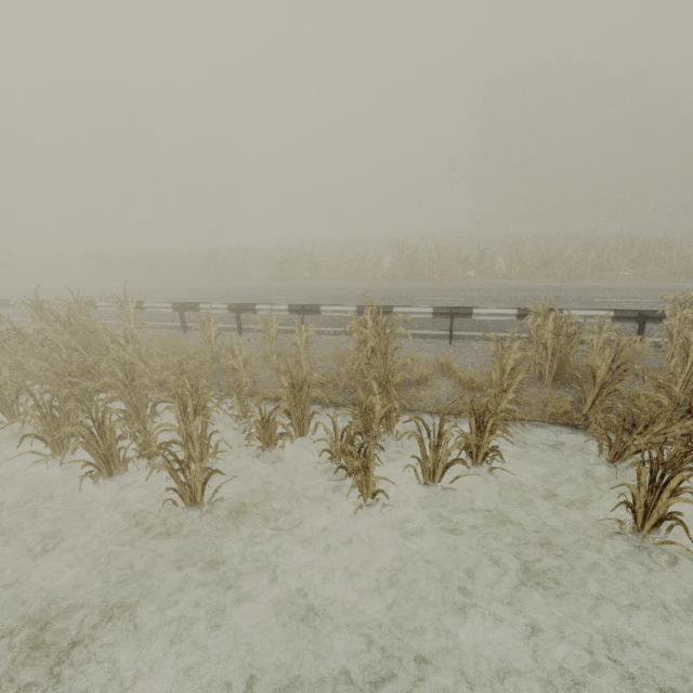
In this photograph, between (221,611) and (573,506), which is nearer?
(221,611)

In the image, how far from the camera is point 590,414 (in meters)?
5.69

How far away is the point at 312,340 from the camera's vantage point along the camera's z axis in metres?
9.69

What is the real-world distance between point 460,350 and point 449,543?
4978 millimetres

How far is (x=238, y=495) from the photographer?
5.36 m

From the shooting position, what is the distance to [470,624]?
3.53 m

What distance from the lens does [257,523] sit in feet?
15.9

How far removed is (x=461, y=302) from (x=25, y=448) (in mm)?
12006

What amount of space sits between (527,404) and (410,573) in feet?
11.7

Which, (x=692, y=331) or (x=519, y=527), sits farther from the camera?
(x=692, y=331)

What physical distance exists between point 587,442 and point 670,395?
75.1 inches

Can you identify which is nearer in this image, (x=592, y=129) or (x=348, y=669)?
(x=348, y=669)

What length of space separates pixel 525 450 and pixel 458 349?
3.35 metres

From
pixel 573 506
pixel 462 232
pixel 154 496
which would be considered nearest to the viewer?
pixel 573 506

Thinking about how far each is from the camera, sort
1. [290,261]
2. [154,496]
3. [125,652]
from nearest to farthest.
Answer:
1. [125,652]
2. [154,496]
3. [290,261]

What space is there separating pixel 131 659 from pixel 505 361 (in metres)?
6.09

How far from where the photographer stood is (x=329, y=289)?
15.5 meters

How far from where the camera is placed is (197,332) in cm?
1083
